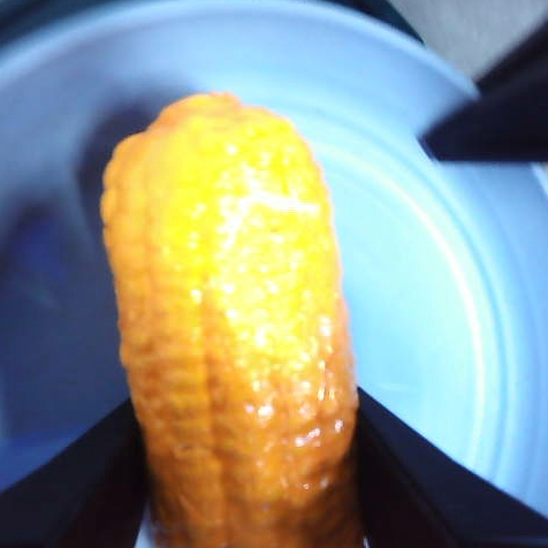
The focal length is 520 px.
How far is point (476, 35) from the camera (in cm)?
30.8
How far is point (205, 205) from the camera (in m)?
0.092
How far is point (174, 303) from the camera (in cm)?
9.4
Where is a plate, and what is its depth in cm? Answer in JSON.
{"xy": [450, 318], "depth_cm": 18.9}
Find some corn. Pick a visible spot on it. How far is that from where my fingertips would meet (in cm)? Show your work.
Where the fingertips would meet: at (255, 398), depth ≈ 12.3 cm
Corn: at (231, 340), depth ≈ 9.4 cm
Forward = object depth - fingertip depth = 9.4 - 12.3 = -2.9 cm
Right of the fingertips ≈ -0.5 cm
Down from the fingertips ≈ -1.7 cm
Straight-line distance = √(forward² + right² + down²) = √((-2.9)² + (-0.5)² + (-1.7)²) = 3.4 cm
